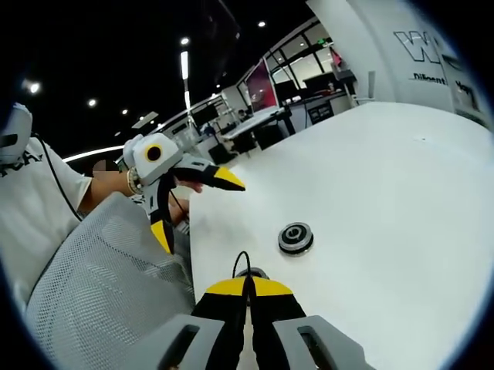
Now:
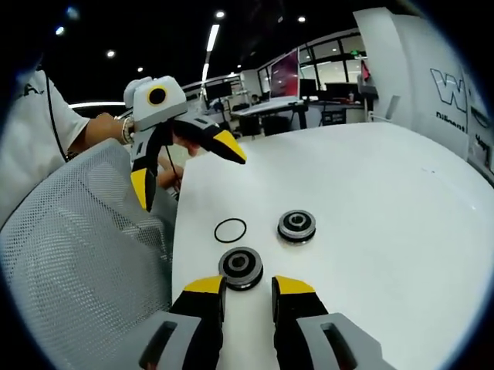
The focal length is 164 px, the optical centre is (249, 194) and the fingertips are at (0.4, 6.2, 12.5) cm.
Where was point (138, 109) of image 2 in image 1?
[141, 168]
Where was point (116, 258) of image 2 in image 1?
[144, 297]
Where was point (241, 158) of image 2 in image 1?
[240, 187]
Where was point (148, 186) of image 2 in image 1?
[167, 235]
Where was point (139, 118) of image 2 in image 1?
[143, 175]
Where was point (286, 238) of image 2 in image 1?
[287, 251]
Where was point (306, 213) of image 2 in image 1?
[301, 224]
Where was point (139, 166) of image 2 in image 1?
[155, 219]
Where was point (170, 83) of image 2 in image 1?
[162, 140]
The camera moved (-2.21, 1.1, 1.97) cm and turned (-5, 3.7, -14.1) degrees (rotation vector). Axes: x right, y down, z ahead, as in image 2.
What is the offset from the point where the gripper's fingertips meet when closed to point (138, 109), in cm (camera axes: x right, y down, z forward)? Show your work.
Match in image 1: (141, 168)
Lens distortion: too large to triangulate
Estimated depth ≈ 15.8 cm
Right of the camera ≈ -14.6 cm
Down from the camera ≈ -11.1 cm
Offset = (right, down, depth) − fingertips = (-14.6, -11.1, 15.8) − (0.4, 6.2, 12.5) = (-15.0, -17.3, 3.3) cm
Between the fingers? no
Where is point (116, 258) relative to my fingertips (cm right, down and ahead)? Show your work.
Match in image 1: (144, 297)
Lens distortion: too large to triangulate
Estimated depth ≈ 13.6 cm
Right of the camera ≈ -15.9 cm
Down from the camera ≈ 7.7 cm
Offset = (right, down, depth) − fingertips = (-15.9, 7.7, 13.6) − (0.4, 6.2, 12.5) = (-16.3, 1.5, 1.1) cm
Between the fingers? no
